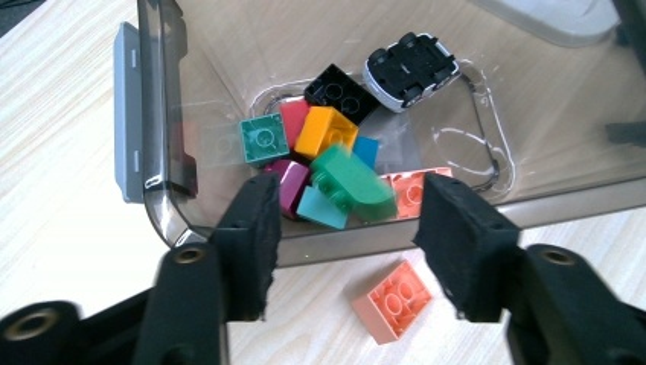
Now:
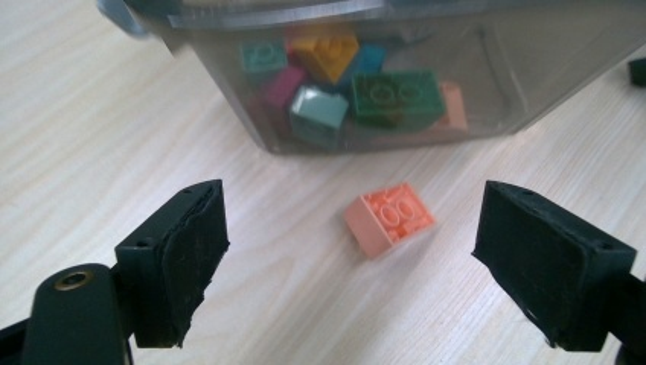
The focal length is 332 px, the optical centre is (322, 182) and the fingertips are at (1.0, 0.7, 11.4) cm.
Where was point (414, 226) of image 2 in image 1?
[413, 306]
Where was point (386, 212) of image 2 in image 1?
[390, 301]
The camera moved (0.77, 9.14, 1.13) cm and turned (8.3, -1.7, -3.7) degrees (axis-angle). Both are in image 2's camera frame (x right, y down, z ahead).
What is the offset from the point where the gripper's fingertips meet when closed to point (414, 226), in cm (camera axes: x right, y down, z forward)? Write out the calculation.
Match in image 1: (413, 306)
Lens distortion: small
Corrected for the turn = (413, 306) rotated by (-8.3, 1.7, 3.7) degrees = (420, 372)
Parallax in y = 372 − 226 = 146 px
Pixels from centre = 372 − 182 = 190 px
Depth = (focal length × move down − pixels from centre × move ahead) ÷ parallax = (332 × 9.14 − 190 × 1.13) ÷ 146 = (3034.48 − 214.7) ÷ 146 = 2819.78 ÷ 146 = 19.3 cm
Right of the camera = (x − centre x) × depth ÷ focal length = (414 − 322) × 19.3 ÷ 332 = 5.3 cm
Down from the camera = (y − centre y) × depth ÷ focal length = (226 − 182) × 19.3 ÷ 332 = 2.6 cm
From the fingertips = (right, down, depth) − fingertips = (5.3, 2.6, 19.3) − (1.0, 0.7, 11.4) = (4.3, 1.9, 7.9) cm
Would closing now pinch that exact spot? no
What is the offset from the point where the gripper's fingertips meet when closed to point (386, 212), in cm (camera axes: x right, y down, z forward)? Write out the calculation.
Match in image 1: (390, 301)
Lens distortion: small
Corrected for the turn = (390, 301) rotated by (-8.3, 1.7, 3.7) degrees = (395, 365)
Parallax in y = 365 − 212 = 153 px
Pixels from centre = 365 − 182 = 183 px
Depth = (focal length × move down − pixels from centre × move ahead) ÷ parallax = (332 × 9.14 − 183 × 1.13) ÷ 153 = (3034.48 − 206.79) ÷ 153 = 2827.69 ÷ 153 = 18.5 cm
Right of the camera = (x − centre x) × depth ÷ focal length = (386 − 322) × 18.5 ÷ 332 = 3.6 cm
Down from the camera = (y − centre y) × depth ÷ focal length = (212 − 182) × 18.5 ÷ 332 = 1.7 cm
From the fingertips = (right, down, depth) − fingertips = (3.6, 1.7, 18.5) − (1.0, 0.7, 11.4) = (2.6, 1.0, 7.1) cm
Would closing now pinch that exact spot? no
